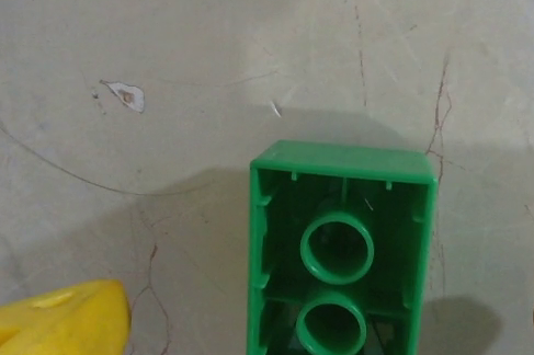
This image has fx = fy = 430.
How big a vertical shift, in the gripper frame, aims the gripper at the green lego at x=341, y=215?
2.8cm up.
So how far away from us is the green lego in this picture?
7.5cm.
